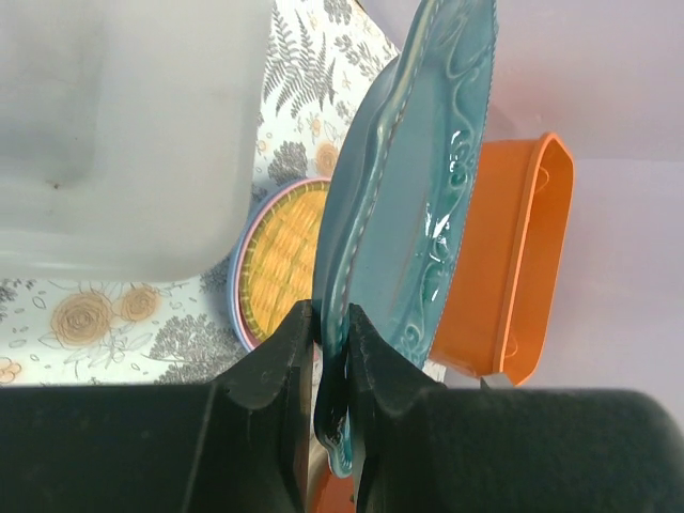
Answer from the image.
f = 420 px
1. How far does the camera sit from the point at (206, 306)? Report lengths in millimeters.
373 millimeters
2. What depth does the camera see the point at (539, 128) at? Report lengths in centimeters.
72.5 centimeters
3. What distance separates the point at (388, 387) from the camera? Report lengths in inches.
2.9 inches
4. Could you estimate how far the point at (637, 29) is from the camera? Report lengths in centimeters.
41.3 centimeters
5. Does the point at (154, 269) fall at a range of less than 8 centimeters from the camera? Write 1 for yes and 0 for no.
0
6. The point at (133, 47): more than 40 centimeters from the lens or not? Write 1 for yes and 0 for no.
0
